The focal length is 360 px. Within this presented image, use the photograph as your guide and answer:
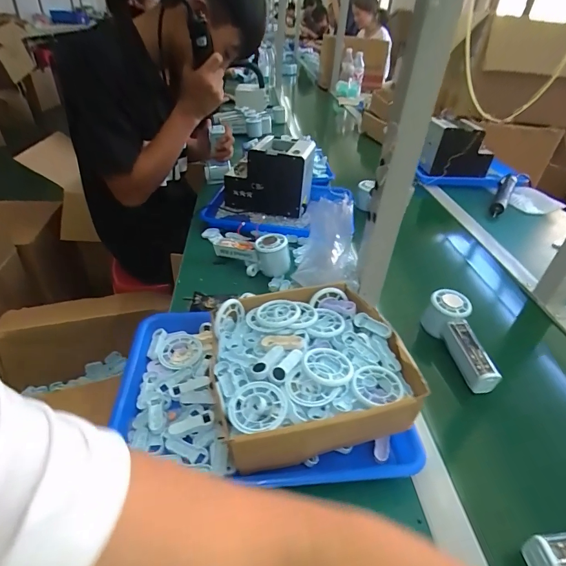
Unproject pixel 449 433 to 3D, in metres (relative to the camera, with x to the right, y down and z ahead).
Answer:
(0.421, 0.380, 0.908)

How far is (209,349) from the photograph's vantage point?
0.504 meters

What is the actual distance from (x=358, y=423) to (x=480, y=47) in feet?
4.402

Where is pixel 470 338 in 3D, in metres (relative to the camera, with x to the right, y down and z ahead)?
(0.263, 0.079, 0.505)

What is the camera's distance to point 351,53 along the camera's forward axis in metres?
1.778

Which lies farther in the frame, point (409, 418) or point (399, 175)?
point (399, 175)

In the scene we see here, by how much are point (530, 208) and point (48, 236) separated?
5.387 ft

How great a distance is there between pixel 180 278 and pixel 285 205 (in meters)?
0.304

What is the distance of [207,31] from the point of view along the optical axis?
2.376 ft

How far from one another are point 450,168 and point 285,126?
0.732m

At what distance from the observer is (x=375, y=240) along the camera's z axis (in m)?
0.525

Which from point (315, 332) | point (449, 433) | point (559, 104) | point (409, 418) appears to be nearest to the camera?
point (409, 418)

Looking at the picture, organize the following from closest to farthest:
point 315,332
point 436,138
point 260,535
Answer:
point 260,535
point 315,332
point 436,138

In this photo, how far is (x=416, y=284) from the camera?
4.476ft

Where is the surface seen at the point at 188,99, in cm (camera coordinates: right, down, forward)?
(-20.6, -40.2, 78.7)

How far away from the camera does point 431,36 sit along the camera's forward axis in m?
0.352

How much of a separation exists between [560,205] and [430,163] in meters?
0.345

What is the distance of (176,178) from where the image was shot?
96.9 centimetres

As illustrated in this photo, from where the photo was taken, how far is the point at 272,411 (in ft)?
1.203

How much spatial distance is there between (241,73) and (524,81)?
1.399 m

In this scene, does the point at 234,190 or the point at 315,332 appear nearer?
the point at 315,332

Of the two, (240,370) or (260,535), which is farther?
(240,370)

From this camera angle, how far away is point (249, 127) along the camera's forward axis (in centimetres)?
132.3
